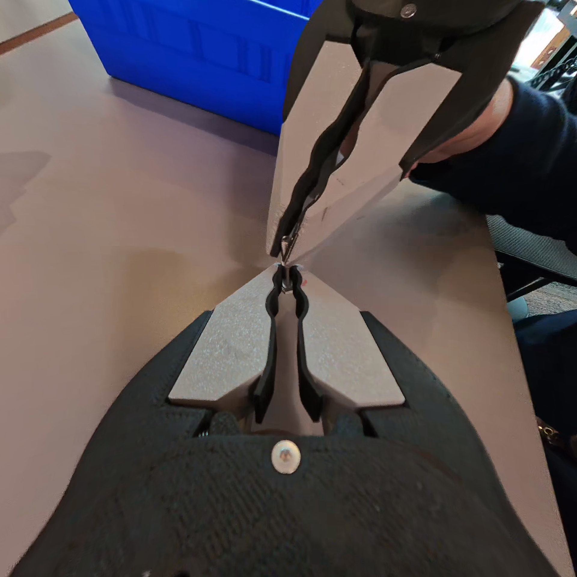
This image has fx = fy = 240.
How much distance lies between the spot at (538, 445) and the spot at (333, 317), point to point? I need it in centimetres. A string stretched from the spot at (538, 445) to the spot at (333, 317) would measure 19.1 centimetres.
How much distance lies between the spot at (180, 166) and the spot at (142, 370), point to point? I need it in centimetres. A string stretched from the spot at (180, 166) to the spot at (142, 370) would measure 22.7 centimetres.
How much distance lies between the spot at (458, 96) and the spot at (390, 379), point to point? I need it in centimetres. A string stretched from the spot at (458, 96) to the spot at (390, 379) would measure 11.0 centimetres.
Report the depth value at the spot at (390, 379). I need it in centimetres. From the lens, the spot at (390, 379) is about 7.0 centimetres away.
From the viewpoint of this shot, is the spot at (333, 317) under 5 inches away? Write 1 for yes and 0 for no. 1
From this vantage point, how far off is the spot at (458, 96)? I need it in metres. In camera coordinates, the spot at (458, 96) has a depth of 0.094 metres.
